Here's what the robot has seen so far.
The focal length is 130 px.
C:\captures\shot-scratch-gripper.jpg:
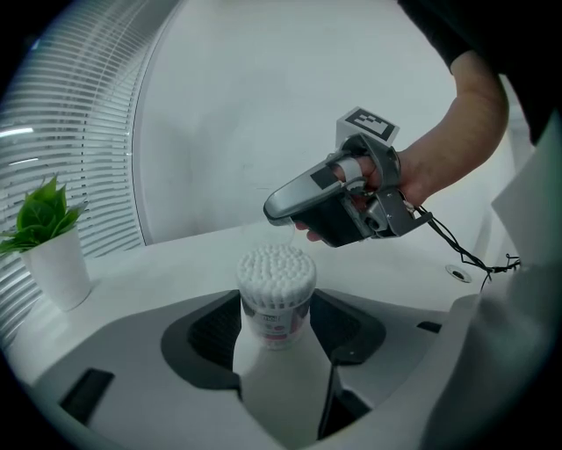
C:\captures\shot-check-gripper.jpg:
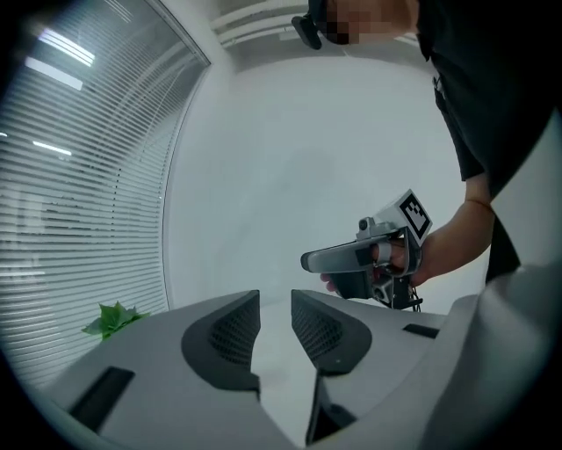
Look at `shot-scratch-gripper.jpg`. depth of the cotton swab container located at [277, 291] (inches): 2.6
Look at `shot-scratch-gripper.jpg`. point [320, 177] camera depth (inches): 4.7
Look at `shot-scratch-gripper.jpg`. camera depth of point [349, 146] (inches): 4.8
